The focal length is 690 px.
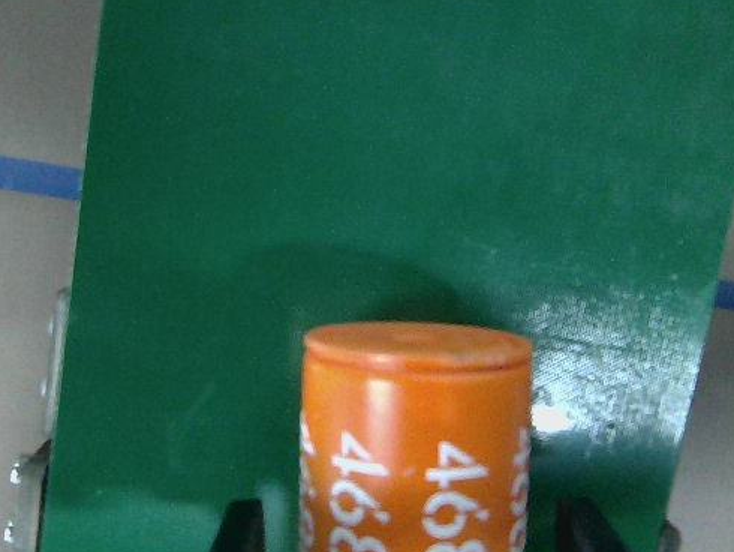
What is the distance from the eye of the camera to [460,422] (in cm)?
12.5

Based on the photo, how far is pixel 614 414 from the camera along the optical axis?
0.554 feet

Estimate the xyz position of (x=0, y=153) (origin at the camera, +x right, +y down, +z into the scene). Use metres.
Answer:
(-0.114, -0.038, 0.215)

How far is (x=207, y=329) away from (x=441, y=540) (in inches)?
2.64

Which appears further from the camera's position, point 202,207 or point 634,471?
point 634,471

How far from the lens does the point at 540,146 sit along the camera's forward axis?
158 mm

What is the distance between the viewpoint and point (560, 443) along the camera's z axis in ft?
0.552

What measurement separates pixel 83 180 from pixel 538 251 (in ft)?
0.335

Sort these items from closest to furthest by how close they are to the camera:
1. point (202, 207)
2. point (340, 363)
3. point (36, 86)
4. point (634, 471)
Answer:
point (340, 363)
point (202, 207)
point (634, 471)
point (36, 86)

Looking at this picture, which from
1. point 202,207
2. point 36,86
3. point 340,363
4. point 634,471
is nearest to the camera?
point 340,363

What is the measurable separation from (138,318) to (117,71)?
0.053 metres

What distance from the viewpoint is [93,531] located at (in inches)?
6.23

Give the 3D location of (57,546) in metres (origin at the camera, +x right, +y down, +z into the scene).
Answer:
(-0.071, 0.062, 0.158)

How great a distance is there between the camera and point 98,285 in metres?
0.150

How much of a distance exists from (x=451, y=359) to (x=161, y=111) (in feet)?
0.263

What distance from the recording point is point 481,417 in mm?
127

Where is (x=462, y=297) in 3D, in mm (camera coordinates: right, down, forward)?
(22, 5, 160)

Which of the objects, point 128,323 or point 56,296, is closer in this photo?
point 128,323

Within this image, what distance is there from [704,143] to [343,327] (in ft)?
0.311

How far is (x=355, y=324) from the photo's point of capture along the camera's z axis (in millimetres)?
153

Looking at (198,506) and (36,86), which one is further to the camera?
(36,86)

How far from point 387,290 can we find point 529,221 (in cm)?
3.7

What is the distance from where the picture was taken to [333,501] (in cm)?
13.2
